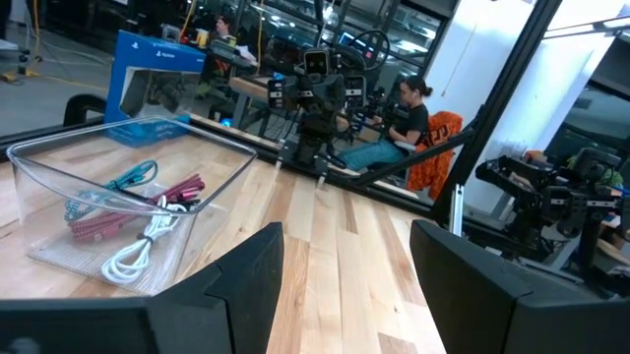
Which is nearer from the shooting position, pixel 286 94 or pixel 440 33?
pixel 286 94

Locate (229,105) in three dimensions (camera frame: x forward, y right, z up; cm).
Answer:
(274.8, -76.2, 64.2)

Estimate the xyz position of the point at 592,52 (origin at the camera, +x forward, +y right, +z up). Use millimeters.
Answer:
(3662, 3181, 1481)

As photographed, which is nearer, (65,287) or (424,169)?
(65,287)

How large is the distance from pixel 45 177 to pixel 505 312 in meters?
0.307

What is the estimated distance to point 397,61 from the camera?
4.526m

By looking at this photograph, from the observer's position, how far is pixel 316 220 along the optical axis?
1.857 feet

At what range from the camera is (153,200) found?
0.398m

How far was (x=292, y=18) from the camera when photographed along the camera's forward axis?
13.639ft

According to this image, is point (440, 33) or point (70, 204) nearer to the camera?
point (70, 204)

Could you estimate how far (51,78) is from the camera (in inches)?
132.08

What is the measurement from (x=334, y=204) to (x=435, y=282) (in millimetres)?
577

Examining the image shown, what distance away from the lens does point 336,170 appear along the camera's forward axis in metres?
0.819

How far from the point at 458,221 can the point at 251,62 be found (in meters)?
3.548

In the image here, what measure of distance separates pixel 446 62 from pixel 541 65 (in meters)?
1.097

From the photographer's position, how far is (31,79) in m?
3.170

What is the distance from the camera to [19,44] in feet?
11.726
